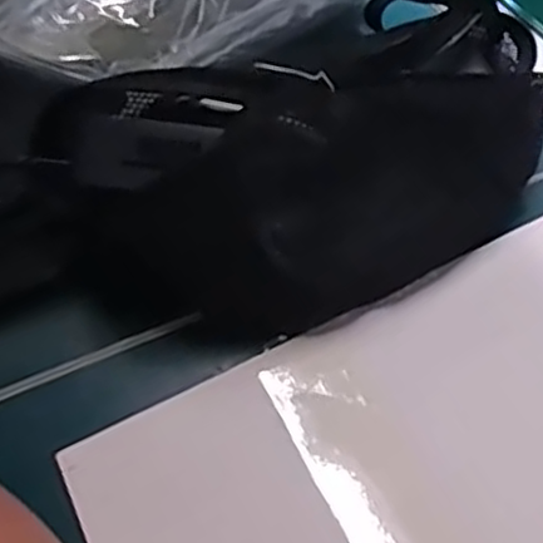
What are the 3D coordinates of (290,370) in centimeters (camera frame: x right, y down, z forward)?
(0.9, 4.3, 38.5)

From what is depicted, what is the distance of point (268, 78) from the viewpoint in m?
0.396

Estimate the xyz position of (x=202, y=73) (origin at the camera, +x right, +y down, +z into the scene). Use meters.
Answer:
(-0.033, -0.095, 0.402)

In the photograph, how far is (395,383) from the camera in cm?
37.5

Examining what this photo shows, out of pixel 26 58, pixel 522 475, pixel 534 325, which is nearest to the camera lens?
pixel 522 475

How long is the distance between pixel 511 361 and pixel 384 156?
11.1 cm

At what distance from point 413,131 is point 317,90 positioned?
0.165 ft

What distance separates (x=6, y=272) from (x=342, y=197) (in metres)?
0.165

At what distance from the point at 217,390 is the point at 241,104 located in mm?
128

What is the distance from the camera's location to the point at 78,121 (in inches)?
16.23

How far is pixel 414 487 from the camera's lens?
1.153 feet

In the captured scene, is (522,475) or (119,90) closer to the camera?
(522,475)

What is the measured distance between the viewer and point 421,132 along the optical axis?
40.3 centimetres

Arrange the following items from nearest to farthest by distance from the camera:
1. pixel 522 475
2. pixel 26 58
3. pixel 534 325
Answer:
1. pixel 522 475
2. pixel 534 325
3. pixel 26 58

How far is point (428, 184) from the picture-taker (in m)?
0.409

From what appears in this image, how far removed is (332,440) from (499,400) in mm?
74

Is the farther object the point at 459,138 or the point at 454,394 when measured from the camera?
the point at 459,138

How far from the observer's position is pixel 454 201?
16.34 inches

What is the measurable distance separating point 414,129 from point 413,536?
181mm

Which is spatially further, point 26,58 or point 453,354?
point 26,58

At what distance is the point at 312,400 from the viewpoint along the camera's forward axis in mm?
374

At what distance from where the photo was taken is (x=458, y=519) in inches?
13.51

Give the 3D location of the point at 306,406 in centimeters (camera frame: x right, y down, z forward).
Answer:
(1.5, 5.7, 37.3)
